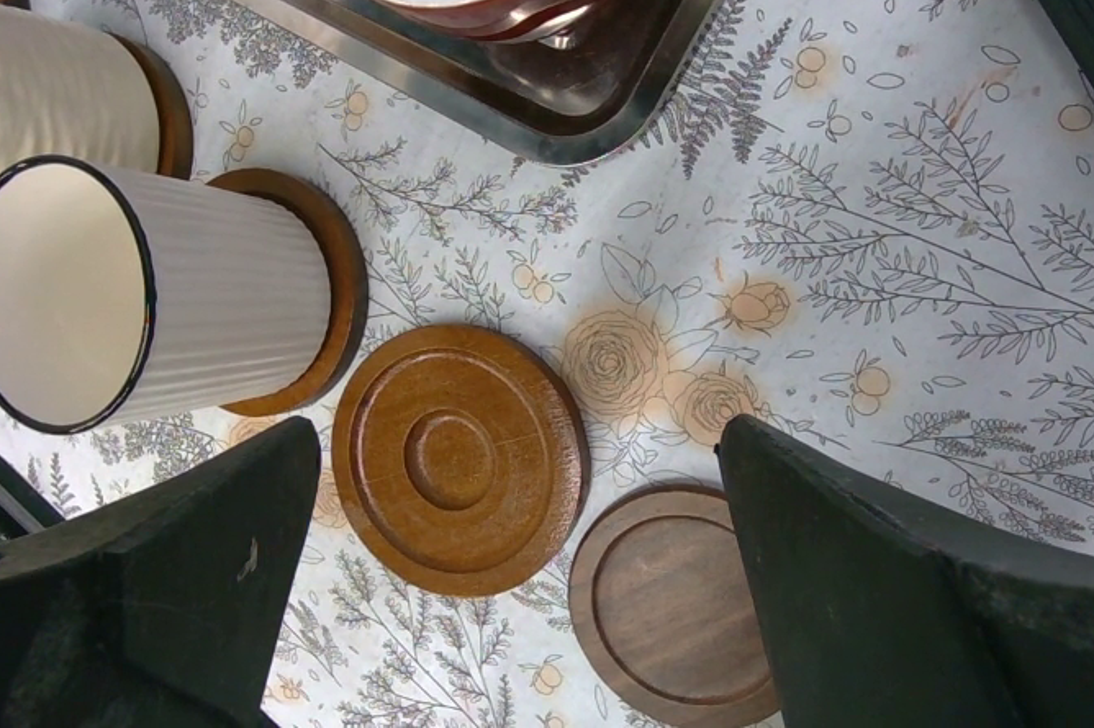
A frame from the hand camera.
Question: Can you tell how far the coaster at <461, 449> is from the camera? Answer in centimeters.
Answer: Roughly 28.4cm

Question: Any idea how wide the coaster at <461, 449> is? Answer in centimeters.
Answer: Roughly 10.8cm

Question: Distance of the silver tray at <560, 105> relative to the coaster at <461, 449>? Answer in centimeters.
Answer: Roughly 13.8cm

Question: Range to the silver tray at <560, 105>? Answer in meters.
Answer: Roughly 0.264m

